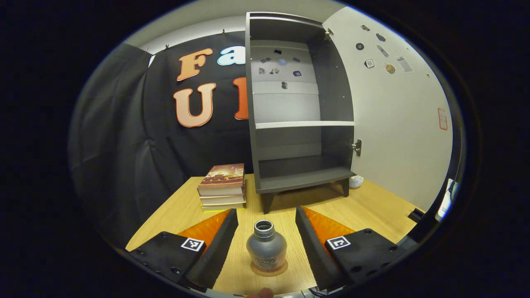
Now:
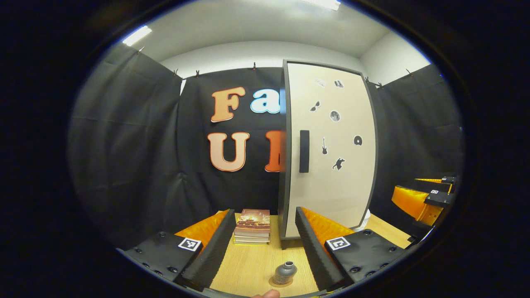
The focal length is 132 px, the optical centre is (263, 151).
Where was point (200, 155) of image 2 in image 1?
[167, 118]
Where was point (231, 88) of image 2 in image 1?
[199, 50]
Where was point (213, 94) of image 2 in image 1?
[180, 59]
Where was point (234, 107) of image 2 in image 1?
[200, 64]
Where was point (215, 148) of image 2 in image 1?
[181, 105]
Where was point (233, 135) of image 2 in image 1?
[199, 88]
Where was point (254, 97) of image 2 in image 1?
[221, 54]
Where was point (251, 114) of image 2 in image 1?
[218, 67]
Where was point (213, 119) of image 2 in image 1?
[178, 78]
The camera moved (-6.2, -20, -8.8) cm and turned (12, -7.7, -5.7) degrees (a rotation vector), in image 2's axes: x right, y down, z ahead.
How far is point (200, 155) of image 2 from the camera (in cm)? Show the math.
Same point in image 1: (167, 118)
Lens distortion: too large to triangulate
Estimated depth ≈ 92.8 cm
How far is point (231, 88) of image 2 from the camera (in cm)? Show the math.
Same point in image 1: (199, 50)
Lens distortion: too large to triangulate
Estimated depth ≈ 97.6 cm
